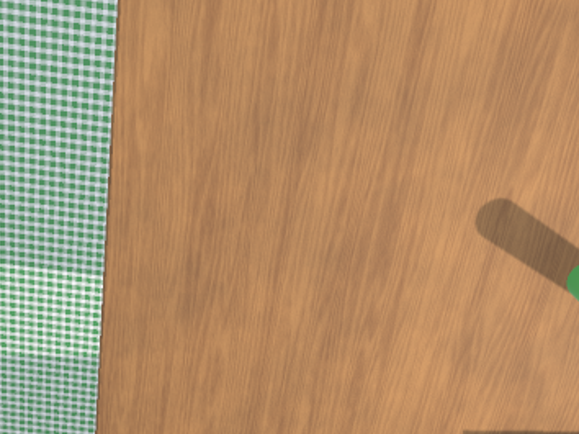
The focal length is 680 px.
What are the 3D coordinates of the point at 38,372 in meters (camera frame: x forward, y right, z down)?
(1.233, -0.475, 0.293)

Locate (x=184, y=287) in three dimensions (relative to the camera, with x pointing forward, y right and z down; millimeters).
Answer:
(408, -64, 43)

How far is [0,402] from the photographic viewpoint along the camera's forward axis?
1.248m

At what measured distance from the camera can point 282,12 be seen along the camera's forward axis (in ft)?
1.193

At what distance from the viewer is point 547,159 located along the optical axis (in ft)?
1.298

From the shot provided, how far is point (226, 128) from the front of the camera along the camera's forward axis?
1.248ft

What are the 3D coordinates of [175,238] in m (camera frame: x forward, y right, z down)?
(0.398, -0.067, 0.013)

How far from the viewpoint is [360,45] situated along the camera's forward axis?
371 mm

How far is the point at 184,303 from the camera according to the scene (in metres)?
0.411

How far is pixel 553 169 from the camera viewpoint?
39.7 cm

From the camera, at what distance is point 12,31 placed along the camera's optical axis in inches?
41.33

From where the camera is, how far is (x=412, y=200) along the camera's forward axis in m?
0.399
